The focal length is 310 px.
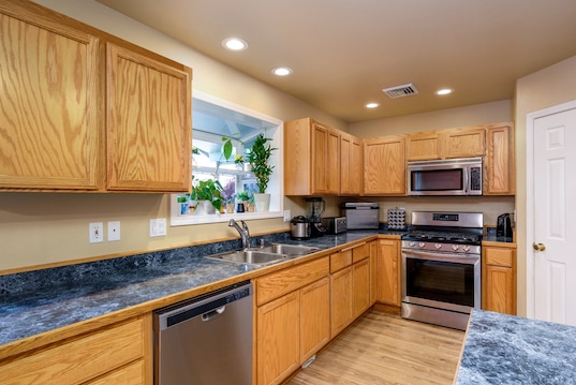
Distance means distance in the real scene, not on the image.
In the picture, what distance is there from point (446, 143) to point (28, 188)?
12.5ft

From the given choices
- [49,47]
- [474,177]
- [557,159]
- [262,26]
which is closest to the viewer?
[49,47]

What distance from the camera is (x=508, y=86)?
10.2ft

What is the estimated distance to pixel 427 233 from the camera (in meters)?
3.71

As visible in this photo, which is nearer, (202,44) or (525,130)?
(202,44)

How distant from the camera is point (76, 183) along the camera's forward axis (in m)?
1.44

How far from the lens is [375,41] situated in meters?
2.23

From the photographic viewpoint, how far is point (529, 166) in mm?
2791

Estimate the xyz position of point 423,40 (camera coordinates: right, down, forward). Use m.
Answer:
(0.97, -1.09, 2.21)

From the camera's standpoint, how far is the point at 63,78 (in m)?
1.40

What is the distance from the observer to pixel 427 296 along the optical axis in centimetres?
333

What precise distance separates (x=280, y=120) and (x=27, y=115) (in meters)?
2.23

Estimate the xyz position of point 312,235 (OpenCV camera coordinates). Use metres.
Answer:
(0.27, 0.47, 3.42)

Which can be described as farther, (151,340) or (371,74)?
(371,74)

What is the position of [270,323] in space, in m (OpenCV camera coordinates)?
(-0.11, 0.85, 2.01)

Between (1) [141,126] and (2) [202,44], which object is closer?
(1) [141,126]

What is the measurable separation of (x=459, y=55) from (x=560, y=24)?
2.00ft

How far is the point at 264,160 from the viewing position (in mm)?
3138

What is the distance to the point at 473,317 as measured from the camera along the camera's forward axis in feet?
3.84

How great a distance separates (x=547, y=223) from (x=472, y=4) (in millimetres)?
1995

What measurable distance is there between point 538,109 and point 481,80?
0.56 m

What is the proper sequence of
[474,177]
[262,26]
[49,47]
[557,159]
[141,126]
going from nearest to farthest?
[49,47] < [141,126] < [262,26] < [557,159] < [474,177]

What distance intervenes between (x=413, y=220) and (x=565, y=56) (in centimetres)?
224
